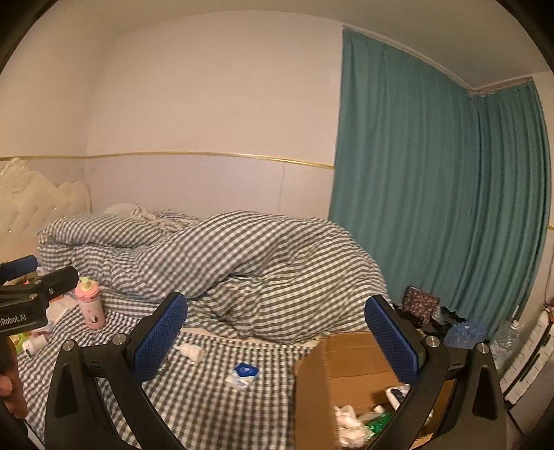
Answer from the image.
(1) Camera-to-point (395, 291) range (feet)?
Solution: 5.6
(2) Does point (141, 81) fall at a range of less than 9 feet from the camera?
Solution: Yes.
(3) What depth does the camera see point (120, 104) at (feet)?
Solution: 3.8
(4) Tell me the distance from the camera to point (363, 196). In feet, please.
Solution: 4.7
(5) point (200, 160) or point (121, 327) nearer to camera
Solution: point (121, 327)
(6) Work out how far point (395, 127) is from the camera's viewpoint. In feet, please.
Solution: 4.3
